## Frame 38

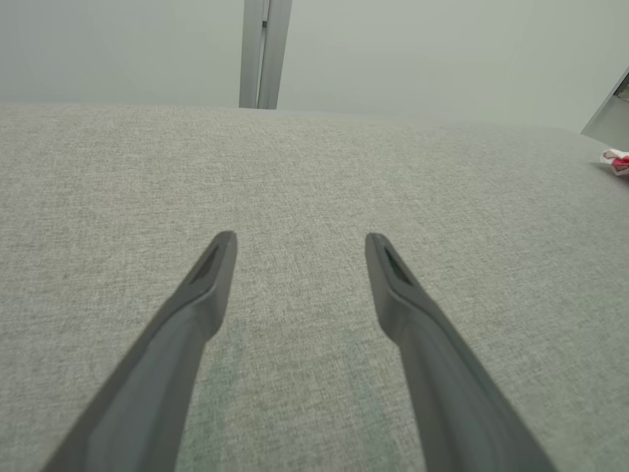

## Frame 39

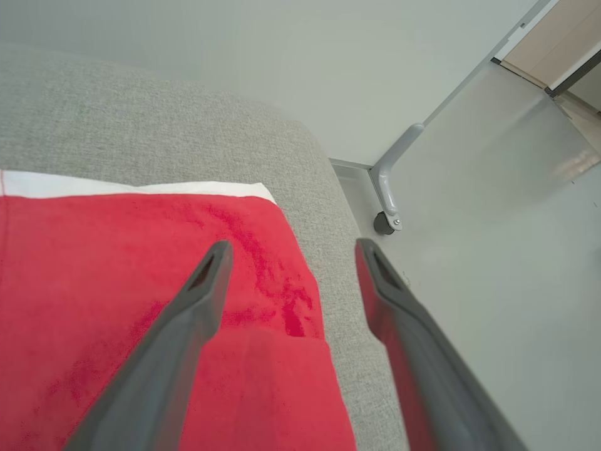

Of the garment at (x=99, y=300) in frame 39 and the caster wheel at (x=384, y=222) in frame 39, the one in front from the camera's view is the garment.
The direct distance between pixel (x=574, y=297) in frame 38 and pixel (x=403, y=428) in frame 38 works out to 14.0cm.
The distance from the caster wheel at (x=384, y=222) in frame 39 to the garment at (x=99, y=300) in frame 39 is 83.5cm.
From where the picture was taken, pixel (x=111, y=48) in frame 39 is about 46.3cm away.
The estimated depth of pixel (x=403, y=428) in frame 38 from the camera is 11.6cm.
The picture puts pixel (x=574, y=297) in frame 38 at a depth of 18.8cm.
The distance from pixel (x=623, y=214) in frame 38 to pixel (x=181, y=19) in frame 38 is 60.6cm.
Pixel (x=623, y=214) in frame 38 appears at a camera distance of 28.8cm.
